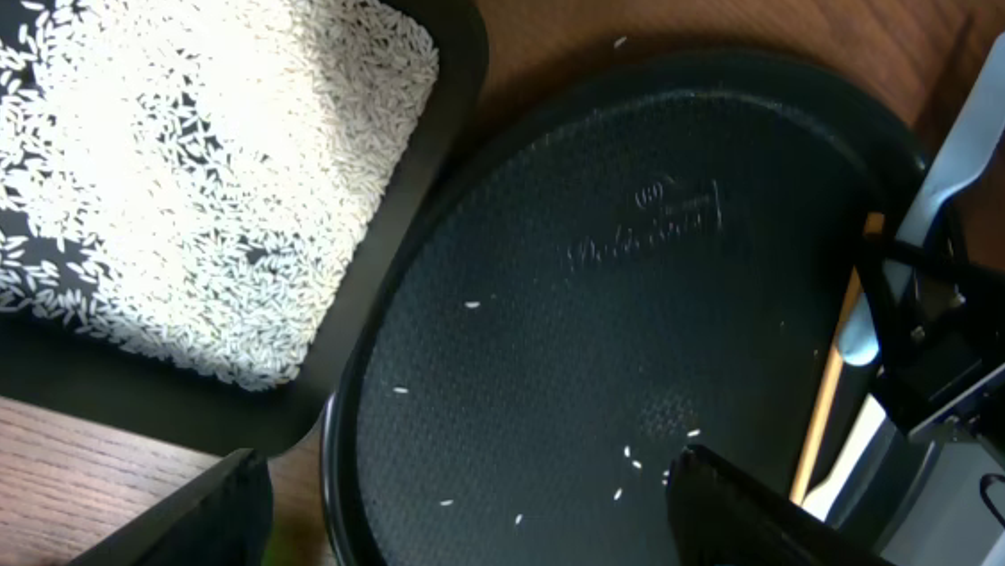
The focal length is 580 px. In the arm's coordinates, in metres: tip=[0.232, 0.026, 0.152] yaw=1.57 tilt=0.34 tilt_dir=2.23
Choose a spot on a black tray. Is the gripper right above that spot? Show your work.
Black tray: at (13, 357)
Going straight down, the gripper lands at: (369, 263)
Gap right in the picture: about -0.128 m
Gap up in the picture: about -0.026 m
Picture right, in the arm's axes = (cos(yaw), sin(yaw)) = (cos(1.57), sin(1.57)) = (0.001, 1.000)
Picture up, in the arm's axes = (-sin(yaw), cos(yaw)) = (-1.000, 0.001)
Move = gap right * picture right + gap up * picture up = -0.128 * (0.001, 1.000) + (-0.026) * (-1.000, 0.001) = (0.026, -0.128) m
New position = tip + move = (0.232, 0.026) + (0.026, -0.128) = (0.258, -0.102) m
Length of the move = sqrt(0.026^2 + (-0.128)^2) = 0.131 m
Lined up (within 0.02 m)? 0.131 >= 0.02, so no
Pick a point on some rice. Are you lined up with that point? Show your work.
Rice: at (191, 152)
Going straight down, the gripper lands at: (369, 263)
Gap right in the picture: about -0.064 m
Gap up in the picture: about 0.045 m
Picture right, in the arm's axes = (cos(yaw), sin(yaw)) = (cos(1.57), sin(1.57)) = (0.001, 1.000)
Picture up, in the arm's axes = (-sin(yaw), cos(yaw)) = (-1.000, 0.001)
Move = gap right * picture right + gap up * picture up = -0.064 * (0.001, 1.000) + 0.045 * (-1.000, 0.001) = (-0.045, -0.064) m
New position = tip + move = (0.232, 0.026) + (-0.045, -0.064) = (0.187, -0.038) m
Length of the move = sqrt((-0.045)^2 + (-0.064)^2) = 0.078 m
Lined up (within 0.02 m)? 0.078 >= 0.02, so no
